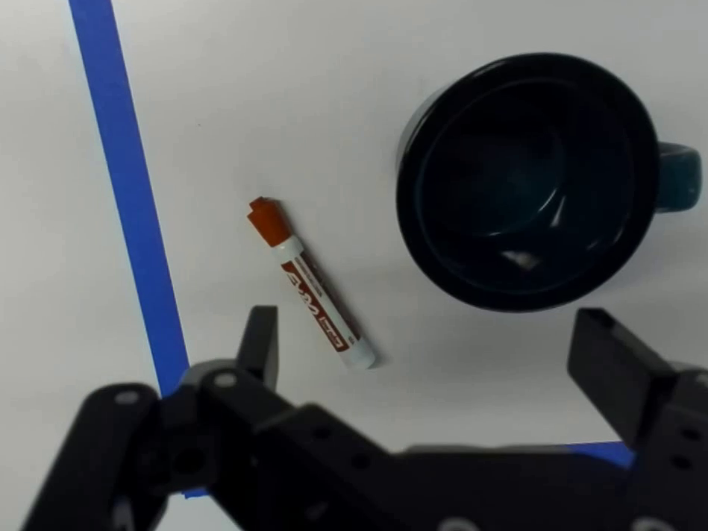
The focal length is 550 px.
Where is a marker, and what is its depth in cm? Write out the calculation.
Position in the image: (268, 218)
Endpoints: (256, 199), (366, 368)
Apparent size = sqrt((366 - 256)^2 + (368 - 199)^2) = 202 px
Real size ≈ 12.4 cm
Depth = focal length * real size / apparent size = 550 * 12.4 / 202 = 33.8 cm
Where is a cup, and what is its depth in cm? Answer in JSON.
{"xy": [540, 174], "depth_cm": 28.7}
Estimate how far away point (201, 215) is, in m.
0.32
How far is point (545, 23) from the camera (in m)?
0.28
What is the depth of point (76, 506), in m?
0.08
